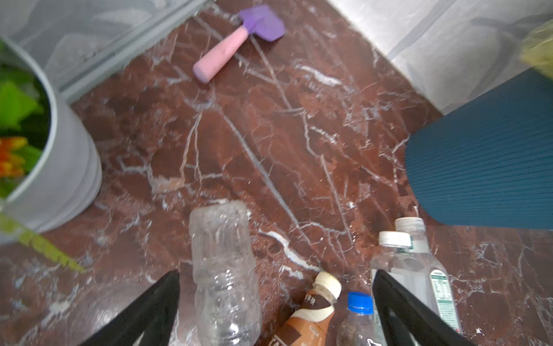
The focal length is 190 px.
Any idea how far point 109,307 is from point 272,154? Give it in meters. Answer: Around 0.239 m.
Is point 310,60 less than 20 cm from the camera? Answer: No.
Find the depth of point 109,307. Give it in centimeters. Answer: Around 18.9 cm.
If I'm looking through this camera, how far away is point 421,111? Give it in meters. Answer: Around 0.457 m.
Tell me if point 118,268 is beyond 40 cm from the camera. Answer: No.
